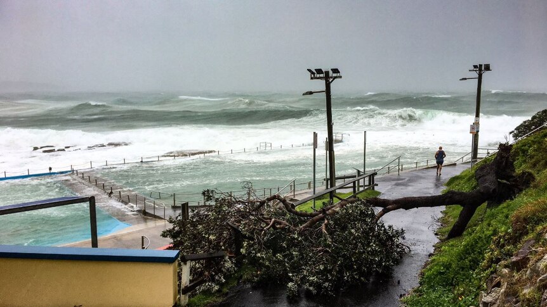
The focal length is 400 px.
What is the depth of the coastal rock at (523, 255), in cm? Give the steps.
Edge pixels: (535, 241), (511, 268)
Actual size: about 42.4 cm
Size in pixels = sqrt((535 - 511)^2 + (268 - 241)^2) = 36 px
Depth = focal length * actual size / size in pixels = 400 * 42.4 / 36 = 471.1 cm
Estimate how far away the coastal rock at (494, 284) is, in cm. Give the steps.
Edge pixels: (485, 291), (501, 277)
Actual size: about 25.9 cm
Size in pixels = sqrt((501 - 485)^2 + (291 - 277)^2) = 21 px
Depth = focal length * actual size / size in pixels = 400 * 25.9 / 21 = 493.3 cm
